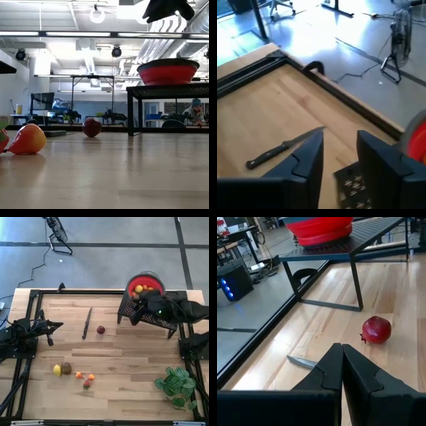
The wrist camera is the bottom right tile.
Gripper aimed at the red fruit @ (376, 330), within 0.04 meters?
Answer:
No
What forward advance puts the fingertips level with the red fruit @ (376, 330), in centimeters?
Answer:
18.7 centimeters.
